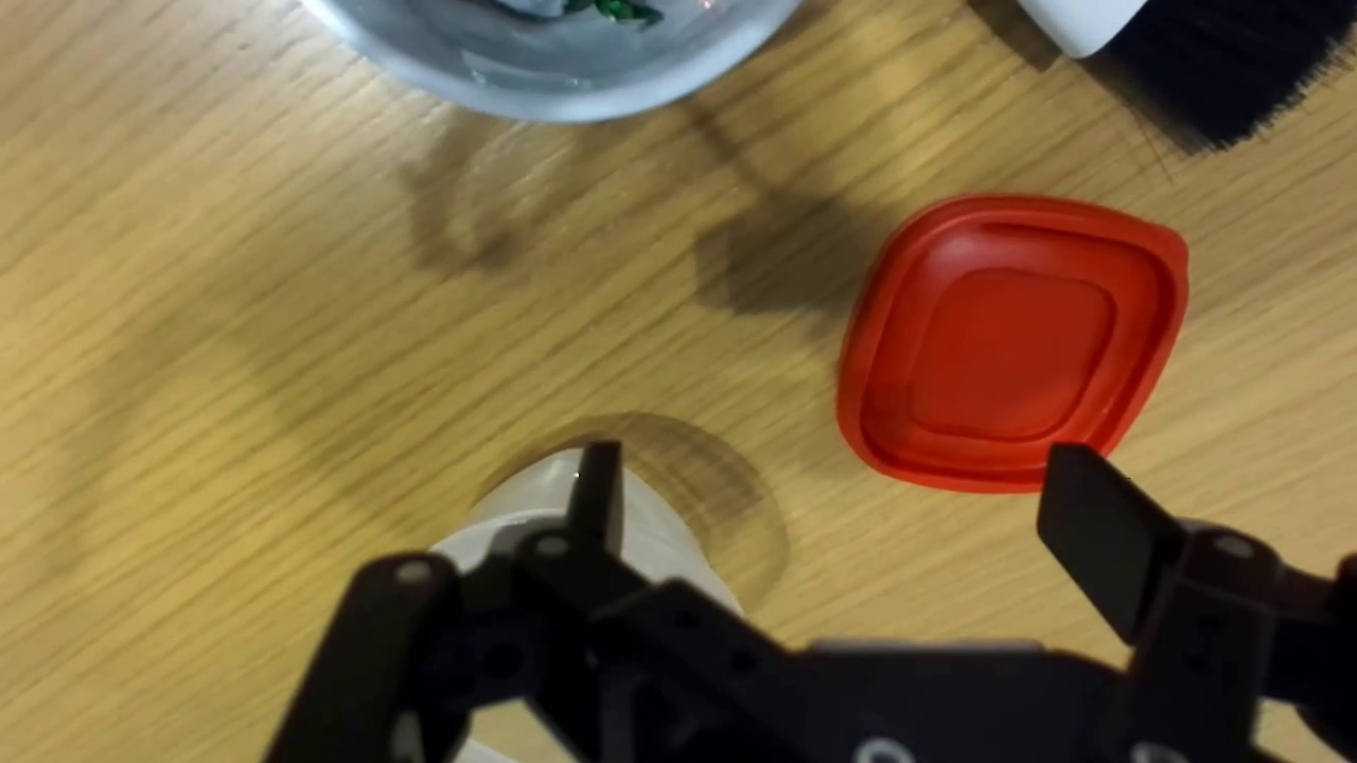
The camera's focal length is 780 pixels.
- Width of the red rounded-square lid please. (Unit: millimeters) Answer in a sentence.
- In reality, the red rounded-square lid is 115 millimeters wide.
